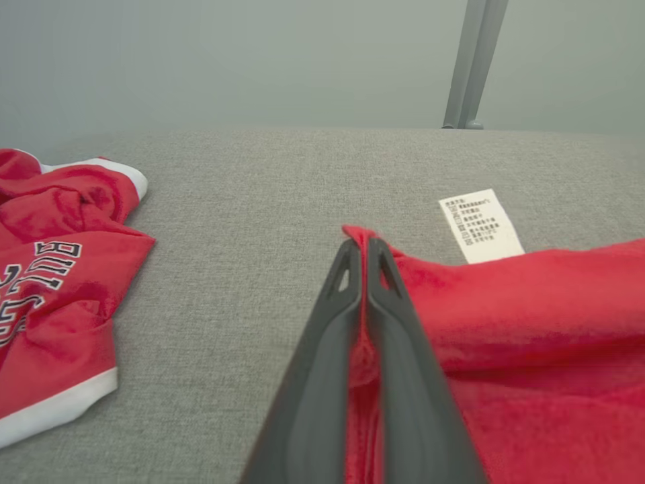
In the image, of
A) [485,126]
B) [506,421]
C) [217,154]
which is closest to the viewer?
[506,421]

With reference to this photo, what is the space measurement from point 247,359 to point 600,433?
157 mm

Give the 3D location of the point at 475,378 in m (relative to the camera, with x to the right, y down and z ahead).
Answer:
(0.068, 0.061, 0.140)

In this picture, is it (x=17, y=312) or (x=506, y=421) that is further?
(x=17, y=312)

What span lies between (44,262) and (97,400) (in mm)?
73

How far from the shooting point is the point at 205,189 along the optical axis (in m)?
0.257

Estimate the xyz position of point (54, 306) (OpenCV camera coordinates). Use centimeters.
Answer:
(-12.7, 3.1, 16.3)

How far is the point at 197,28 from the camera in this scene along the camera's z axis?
0.542 meters

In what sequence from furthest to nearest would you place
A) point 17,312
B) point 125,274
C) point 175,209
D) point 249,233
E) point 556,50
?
point 556,50 > point 175,209 > point 249,233 > point 125,274 > point 17,312

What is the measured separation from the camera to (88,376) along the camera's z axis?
5.66 inches

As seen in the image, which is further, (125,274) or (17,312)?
(125,274)

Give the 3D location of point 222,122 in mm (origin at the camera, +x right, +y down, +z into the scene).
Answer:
(-195, -237, 655)

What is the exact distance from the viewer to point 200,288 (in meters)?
0.189

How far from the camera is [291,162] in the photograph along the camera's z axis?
28.2 cm

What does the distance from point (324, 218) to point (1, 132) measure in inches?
32.90

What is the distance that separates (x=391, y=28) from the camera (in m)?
0.521

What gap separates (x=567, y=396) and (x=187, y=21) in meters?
0.673

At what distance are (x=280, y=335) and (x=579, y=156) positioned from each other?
12.46 inches

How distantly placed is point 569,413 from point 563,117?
700mm

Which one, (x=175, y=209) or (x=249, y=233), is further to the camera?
(x=175, y=209)

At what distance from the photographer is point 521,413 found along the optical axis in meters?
0.132

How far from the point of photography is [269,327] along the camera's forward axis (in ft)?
0.555

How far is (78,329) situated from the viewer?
15.5cm
